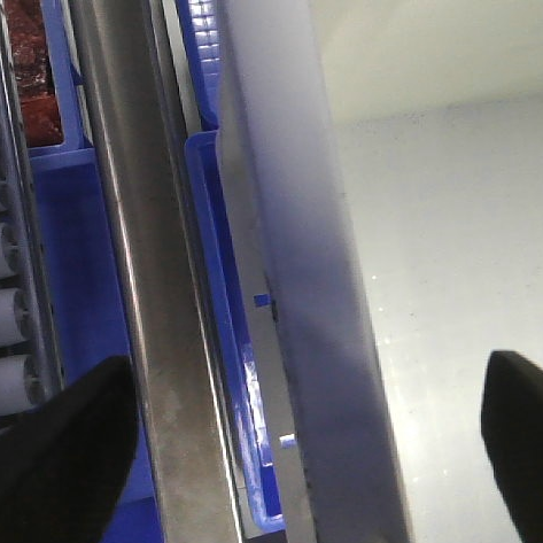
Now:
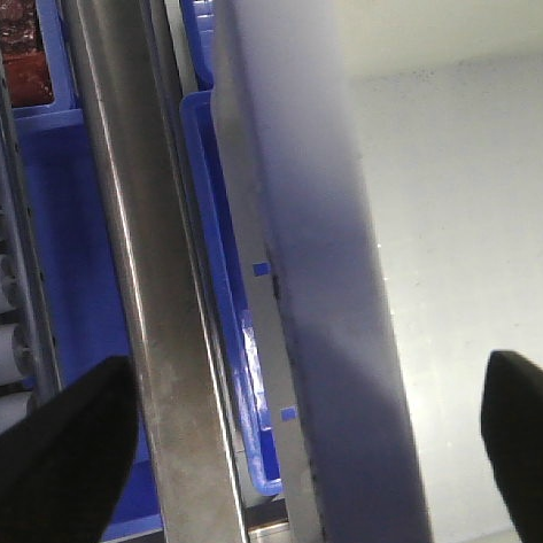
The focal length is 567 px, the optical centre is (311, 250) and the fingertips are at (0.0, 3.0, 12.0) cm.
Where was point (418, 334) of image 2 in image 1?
[413, 362]
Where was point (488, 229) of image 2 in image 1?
[478, 261]
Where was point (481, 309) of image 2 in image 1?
[474, 338]
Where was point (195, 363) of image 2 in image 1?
[198, 391]
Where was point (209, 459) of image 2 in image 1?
[211, 486]
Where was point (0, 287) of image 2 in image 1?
[13, 319]
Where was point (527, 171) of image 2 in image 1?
[514, 207]
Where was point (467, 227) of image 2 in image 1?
[458, 260]
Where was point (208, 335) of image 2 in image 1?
[210, 364]
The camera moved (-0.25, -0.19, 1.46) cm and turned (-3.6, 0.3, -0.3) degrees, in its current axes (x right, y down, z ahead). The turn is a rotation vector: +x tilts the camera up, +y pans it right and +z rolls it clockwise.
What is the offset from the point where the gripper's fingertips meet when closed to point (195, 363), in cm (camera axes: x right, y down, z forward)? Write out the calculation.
Match in image 1: (198, 391)
Lens distortion: small
Without the rotation = (198, 391) rotated by (3.6, -0.3, 0.3) degrees = (196, 353)
Disparity in y = 353 - 363 = -10 px
Pixels from centre = 353 - 250 = 103 px
Depth = (focal length × move down - pixels from centre × move ahead) / disparity = (567 × (-0.19) - 103 × 1.46) / (-10) = (-107.73 - 150.38) / (-10) = -258.11 / (-10) = 25.8 cm
Right of the camera = (x - centre x) × depth / focal length = (195 - 311) × 25.8 / 567 = -5.3 cm
Down from the camera = (y - centre y) × depth / focal length = (363 - 250) × 25.8 / 567 = 5.1 cm
Offset = (right, down, depth) - fingertips = (-5.3, 5.1, 25.8) - (0.0, 3.0, 12.0) = (-5.3, 2.1, 13.8) cm
Would closing now pinch that exact spot? no
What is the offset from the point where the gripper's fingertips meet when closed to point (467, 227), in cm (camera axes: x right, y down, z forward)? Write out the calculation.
Match in image 1: (458, 260)
Lens distortion: small
Without the rotation = (458, 260) rotated by (3.6, -0.3, 0.3) degrees = (455, 225)
Disparity in x = 455 - 467 = -12 px
Pixels from centre = 455 - 311 = 144 px
Depth = (focal length × move right - pixels from centre × move ahead) / disparity = (567 × (-0.25) - 144 × 1.46) / (-12) = (-141.75 - 210.24) / (-12) = -351.99 / (-12) = 29.3 cm
Right of the camera = (x - centre x) × depth / focal length = (467 - 311) × 29.3 / 567 = 8.1 cm
Down from the camera = (y - centre y) × depth / focal length = (227 - 250) × 29.3 / 567 = -1.2 cm
Offset = (right, down, depth) - fingertips = (8.1, -1.2, 29.3) - (0.0, 3.0, 12.0) = (8.1, -4.2, 17.3) cm
Would closing now pinch that exact spot? no
